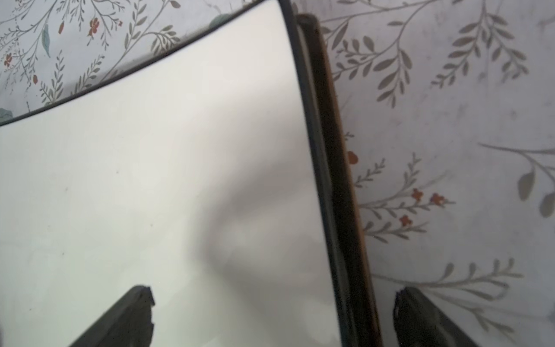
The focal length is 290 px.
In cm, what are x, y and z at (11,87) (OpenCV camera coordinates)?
(-25.2, -7.7, 26.6)

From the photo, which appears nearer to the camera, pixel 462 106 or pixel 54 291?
pixel 462 106

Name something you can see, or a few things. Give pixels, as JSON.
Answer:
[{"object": "brown plate", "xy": [339, 174]}]

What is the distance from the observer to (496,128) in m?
0.10

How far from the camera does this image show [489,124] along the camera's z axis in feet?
0.33

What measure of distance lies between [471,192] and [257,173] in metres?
0.08

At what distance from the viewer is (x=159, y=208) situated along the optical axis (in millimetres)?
123

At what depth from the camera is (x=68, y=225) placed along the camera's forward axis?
14.4 centimetres

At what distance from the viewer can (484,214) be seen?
103 mm

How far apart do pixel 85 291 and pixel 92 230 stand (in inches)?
1.05

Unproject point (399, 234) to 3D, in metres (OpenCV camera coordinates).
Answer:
(0.047, 0.021, 0.115)

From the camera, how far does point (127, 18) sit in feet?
0.63

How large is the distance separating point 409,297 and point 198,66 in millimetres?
106

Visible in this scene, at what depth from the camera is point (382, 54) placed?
118 millimetres

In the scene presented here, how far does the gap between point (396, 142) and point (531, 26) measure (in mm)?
58

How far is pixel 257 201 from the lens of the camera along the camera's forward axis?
0.10m

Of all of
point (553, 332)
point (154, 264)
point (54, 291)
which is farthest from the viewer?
point (54, 291)

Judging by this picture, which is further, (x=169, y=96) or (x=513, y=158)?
(x=169, y=96)
